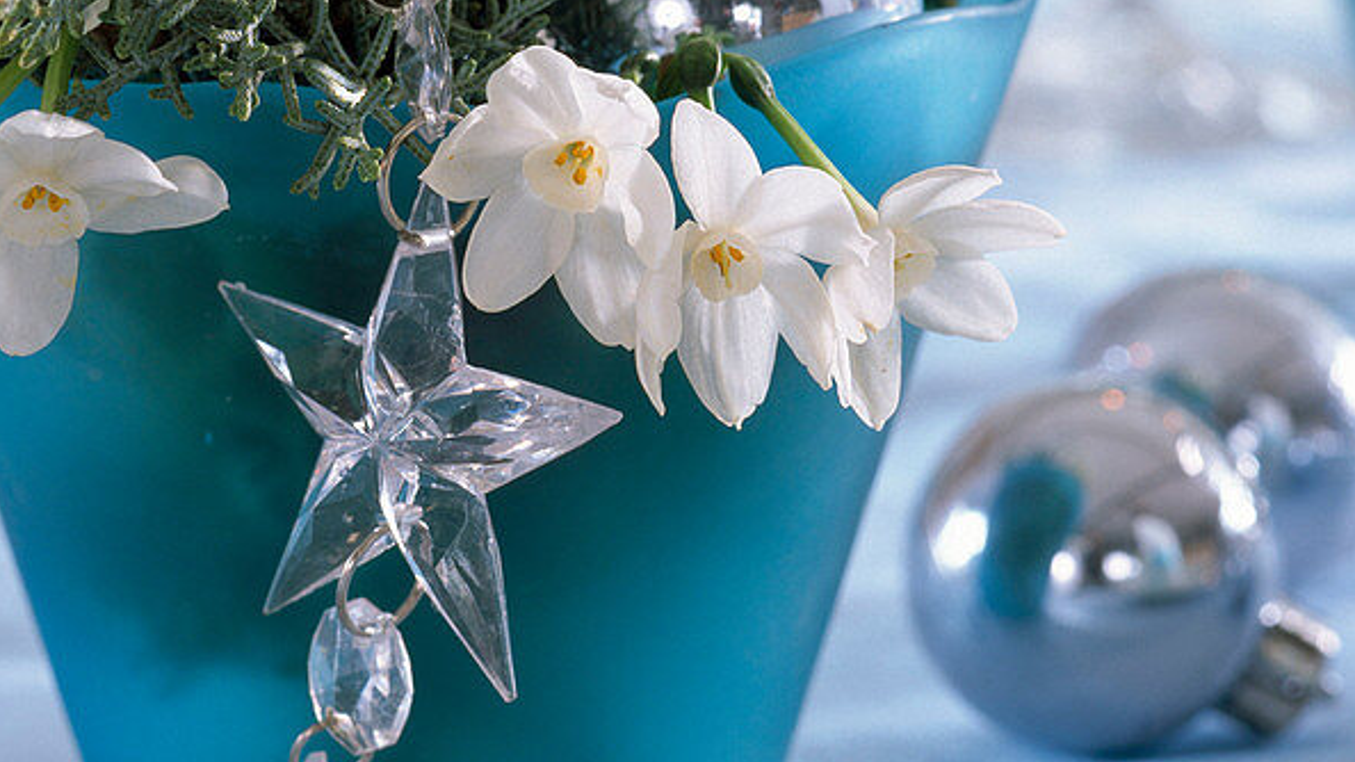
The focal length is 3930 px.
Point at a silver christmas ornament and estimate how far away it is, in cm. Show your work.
Pixel: (1105, 578)
Endpoints: (934, 477), (1317, 696)
Span in the image = √((1317 - 934)² + (696 - 477)²) = 441 px
Real span ≈ 6.5 cm
Distance from the camera = focal length · real span / span in the image = 3930 · 6.5 / 441 = 57.9 cm
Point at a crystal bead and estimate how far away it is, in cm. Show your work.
Pixel: (361, 676)
Endpoints: (352, 601), (368, 754)
Span in the image = √((368 - 352)² + (754 - 601)²) = 154 px
Real span ≈ 1.8 cm
Distance from the camera = focal length · real span / span in the image = 3930 · 1.8 / 154 = 45.9 cm
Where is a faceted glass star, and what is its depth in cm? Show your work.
Pixel: (414, 436)
Endpoints: (414, 201), (502, 696)
Span in the image = √((502 - 414)² + (696 - 201)²) = 503 px
Real span ≈ 5.8 cm
Distance from the camera = focal length · real span / span in the image = 3930 · 5.8 / 503 = 45.3 cm
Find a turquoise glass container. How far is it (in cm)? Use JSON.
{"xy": [580, 550], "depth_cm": 47.9}
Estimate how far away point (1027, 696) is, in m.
0.573
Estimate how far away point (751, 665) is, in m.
0.499
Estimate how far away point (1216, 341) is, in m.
0.666
